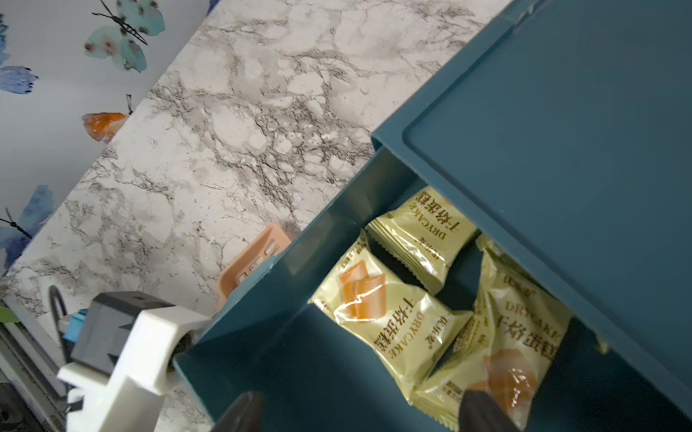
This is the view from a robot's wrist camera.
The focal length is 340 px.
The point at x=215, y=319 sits 15.6 cm from the camera.
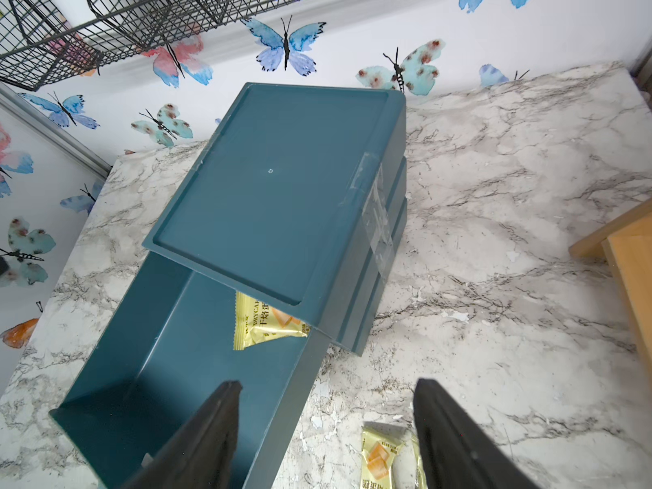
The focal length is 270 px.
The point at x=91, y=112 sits 62.1 cm from the camera.
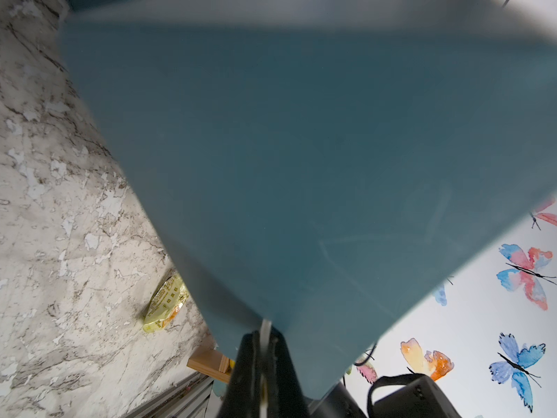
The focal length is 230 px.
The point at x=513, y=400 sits 55.0 cm from the camera.
